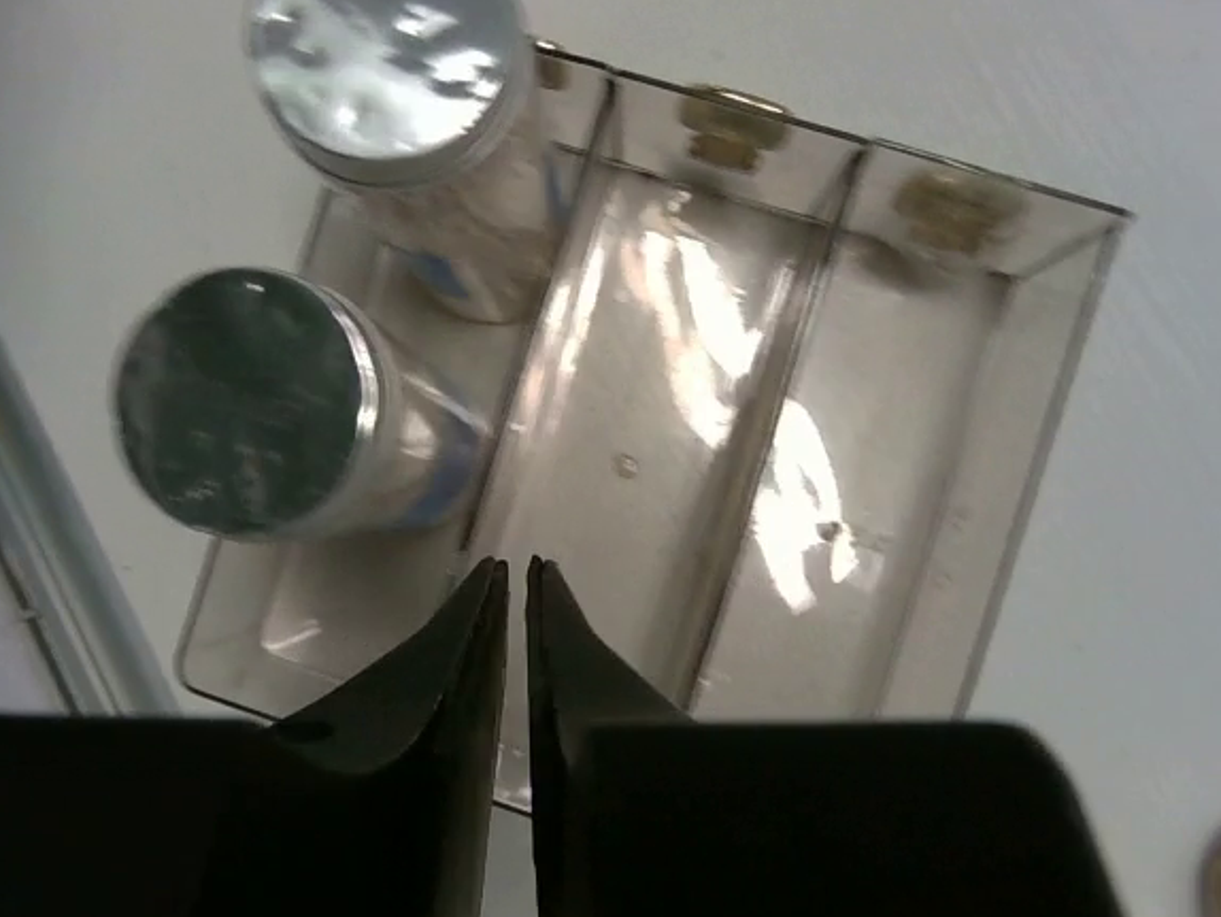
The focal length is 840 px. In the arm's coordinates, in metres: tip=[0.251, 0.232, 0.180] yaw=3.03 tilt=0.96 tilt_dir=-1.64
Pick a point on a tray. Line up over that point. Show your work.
Tray: at (773, 409)
Where the gripper would land: (566, 558)
Gap right in the image ≈ 0.075 m
Gap up in the image ≈ 0.055 m
Image right, in the arm's axes = (cos(yaw), sin(yaw)) = (cos(3.03), sin(3.03)) = (-0.994, 0.111)
Image up, in the arm's axes = (-sin(yaw), cos(yaw)) = (-0.111, -0.994)
Move = gap right × image right + gap up × image up = 0.075 × (-0.994, 0.111) + 0.055 × (-0.111, -0.994) = (-0.081, -0.046) m
Target = tip + move = (0.251, 0.232) + (-0.081, -0.046) = (0.170, 0.186) m
Distance to move = √((-0.081)² + (-0.046)²) = 0.093 m
Already lined up (within 0.02 m)? 0.093 ≥ 0.02, so no
